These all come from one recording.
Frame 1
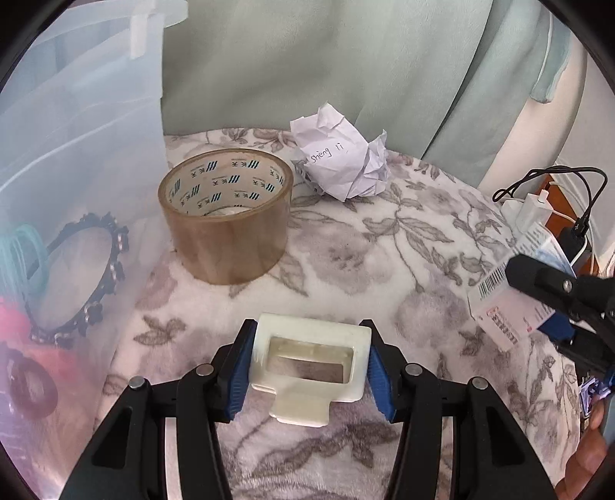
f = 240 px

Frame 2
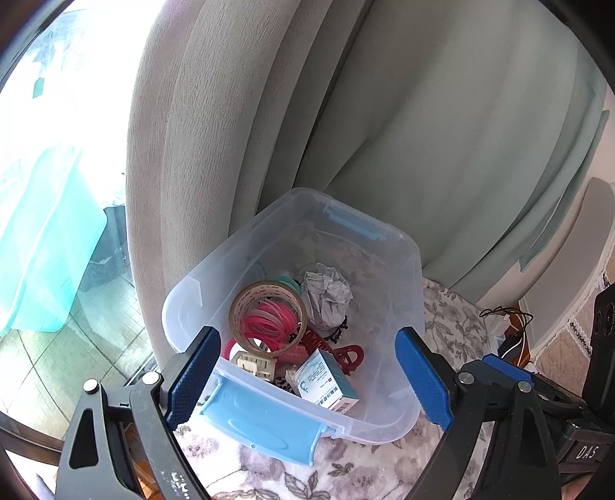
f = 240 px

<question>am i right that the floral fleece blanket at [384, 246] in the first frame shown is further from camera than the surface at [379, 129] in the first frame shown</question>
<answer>No.</answer>
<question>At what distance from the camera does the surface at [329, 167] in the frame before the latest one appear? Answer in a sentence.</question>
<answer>I'd say 170 millimetres.</answer>
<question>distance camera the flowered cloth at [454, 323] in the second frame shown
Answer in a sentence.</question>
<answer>I'd estimate 554 millimetres.</answer>
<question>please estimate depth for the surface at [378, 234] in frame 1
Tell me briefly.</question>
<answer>190 millimetres, roughly.</answer>
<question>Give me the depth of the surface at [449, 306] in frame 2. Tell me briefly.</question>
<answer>591 millimetres.</answer>
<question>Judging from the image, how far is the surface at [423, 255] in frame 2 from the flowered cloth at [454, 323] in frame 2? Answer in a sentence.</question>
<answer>The distance is about 221 millimetres.</answer>
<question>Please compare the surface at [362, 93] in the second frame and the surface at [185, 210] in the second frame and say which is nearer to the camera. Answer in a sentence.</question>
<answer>The surface at [185, 210] in the second frame sits closer.</answer>
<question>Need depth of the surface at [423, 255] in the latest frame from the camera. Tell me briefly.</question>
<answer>Depth: 555 millimetres.</answer>
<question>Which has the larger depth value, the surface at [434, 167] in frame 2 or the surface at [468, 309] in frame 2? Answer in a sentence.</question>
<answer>It's the surface at [468, 309] in frame 2.</answer>
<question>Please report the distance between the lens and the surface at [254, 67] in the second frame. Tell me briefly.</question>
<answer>Maybe 138 millimetres.</answer>
